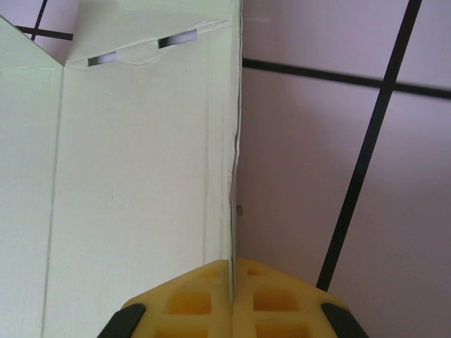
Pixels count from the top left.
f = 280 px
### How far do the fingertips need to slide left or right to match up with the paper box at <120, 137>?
left by 5.3cm

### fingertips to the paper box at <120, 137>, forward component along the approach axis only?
5.9cm

